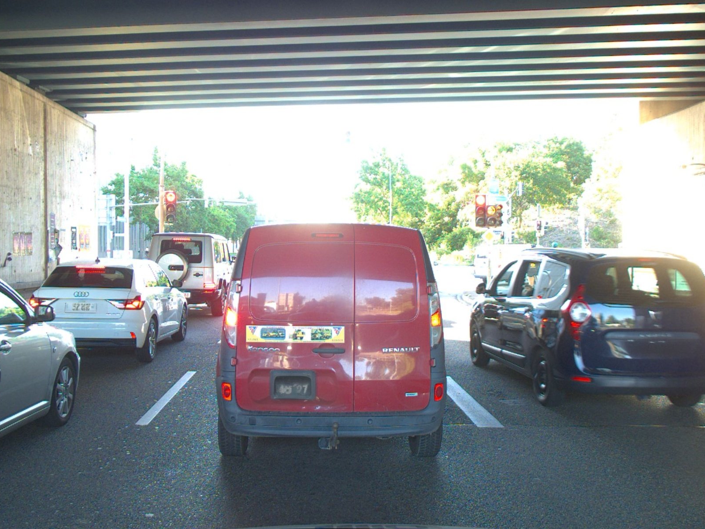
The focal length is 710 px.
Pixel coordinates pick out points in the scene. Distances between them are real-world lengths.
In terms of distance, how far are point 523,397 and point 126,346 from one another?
5.28m

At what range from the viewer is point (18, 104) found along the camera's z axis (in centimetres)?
1469

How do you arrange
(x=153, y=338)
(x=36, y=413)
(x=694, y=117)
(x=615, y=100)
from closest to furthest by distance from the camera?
(x=36, y=413)
(x=153, y=338)
(x=694, y=117)
(x=615, y=100)

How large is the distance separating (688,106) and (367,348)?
1722 centimetres

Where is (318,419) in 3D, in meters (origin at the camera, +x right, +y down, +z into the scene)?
(-0.24, 1.04, 5.02)

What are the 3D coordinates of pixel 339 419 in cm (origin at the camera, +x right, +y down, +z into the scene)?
(-9, 103, 500)

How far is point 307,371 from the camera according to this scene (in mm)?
5035

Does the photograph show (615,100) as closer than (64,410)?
No

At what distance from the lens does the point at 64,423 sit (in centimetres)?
629

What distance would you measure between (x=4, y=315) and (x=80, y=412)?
144 centimetres

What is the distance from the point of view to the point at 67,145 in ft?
57.4

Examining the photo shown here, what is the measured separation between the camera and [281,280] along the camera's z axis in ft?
16.5

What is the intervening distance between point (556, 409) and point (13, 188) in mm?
11847

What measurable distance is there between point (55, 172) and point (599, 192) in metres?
45.4

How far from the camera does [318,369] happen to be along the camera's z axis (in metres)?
5.05

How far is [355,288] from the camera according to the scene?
5.10 meters

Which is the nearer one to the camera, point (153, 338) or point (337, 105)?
point (153, 338)

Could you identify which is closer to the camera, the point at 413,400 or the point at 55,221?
the point at 413,400

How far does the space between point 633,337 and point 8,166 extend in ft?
40.7

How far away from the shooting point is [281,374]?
503cm

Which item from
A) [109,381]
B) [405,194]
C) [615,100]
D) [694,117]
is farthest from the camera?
[405,194]

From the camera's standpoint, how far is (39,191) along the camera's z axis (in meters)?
15.8

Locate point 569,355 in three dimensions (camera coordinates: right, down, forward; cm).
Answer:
(212, 84, 700)
